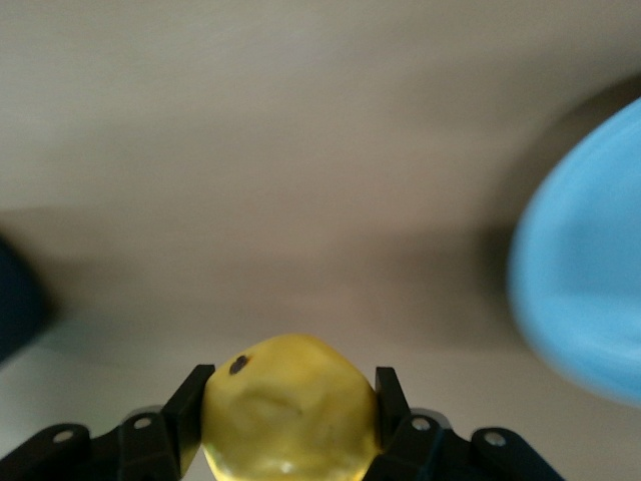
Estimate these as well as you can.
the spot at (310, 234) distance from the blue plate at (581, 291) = 0.173 metres
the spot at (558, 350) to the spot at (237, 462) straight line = 0.211 metres
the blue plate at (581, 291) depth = 0.231 metres
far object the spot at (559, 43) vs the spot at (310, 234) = the spot at (310, 234)
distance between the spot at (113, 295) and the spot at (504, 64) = 0.354 metres
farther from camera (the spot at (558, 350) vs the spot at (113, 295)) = the spot at (113, 295)
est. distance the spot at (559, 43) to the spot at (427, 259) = 0.138 metres
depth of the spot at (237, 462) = 0.120 metres
